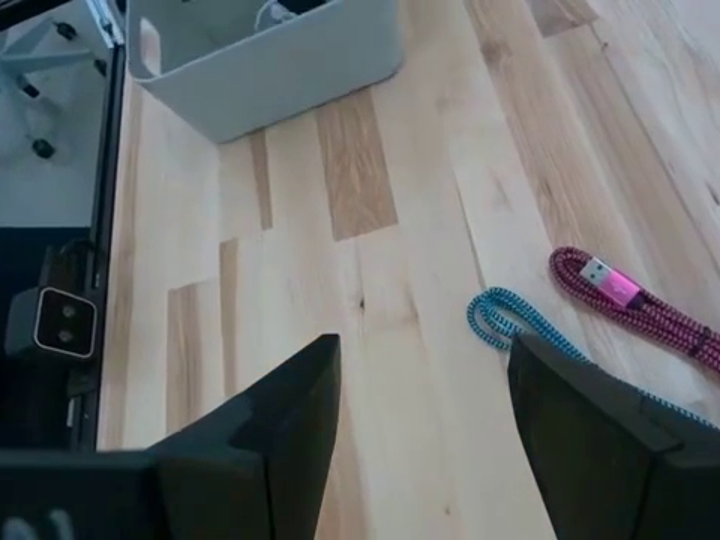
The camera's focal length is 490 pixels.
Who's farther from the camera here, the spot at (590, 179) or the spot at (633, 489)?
The spot at (590, 179)
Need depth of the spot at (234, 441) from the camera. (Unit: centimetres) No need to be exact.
Approx. 6 cm
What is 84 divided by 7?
12
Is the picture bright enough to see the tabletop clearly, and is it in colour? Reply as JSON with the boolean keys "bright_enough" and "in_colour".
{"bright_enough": true, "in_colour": true}
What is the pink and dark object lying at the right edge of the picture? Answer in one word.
cable
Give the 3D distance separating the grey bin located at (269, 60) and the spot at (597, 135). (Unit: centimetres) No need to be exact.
Approx. 23 cm
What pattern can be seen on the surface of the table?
wood grain in planks
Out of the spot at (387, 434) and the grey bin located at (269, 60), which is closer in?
The spot at (387, 434)
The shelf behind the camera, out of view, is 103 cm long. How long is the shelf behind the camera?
103 cm
